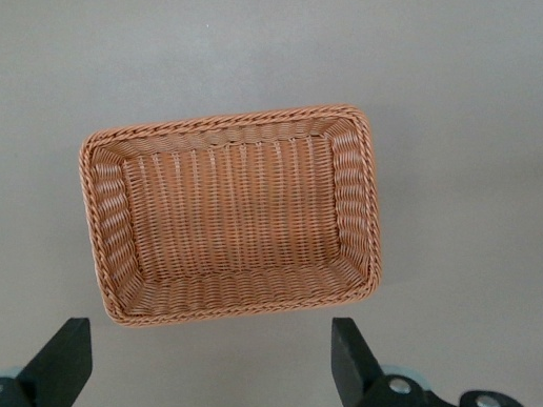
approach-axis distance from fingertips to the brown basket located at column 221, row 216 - 37.5 centimetres
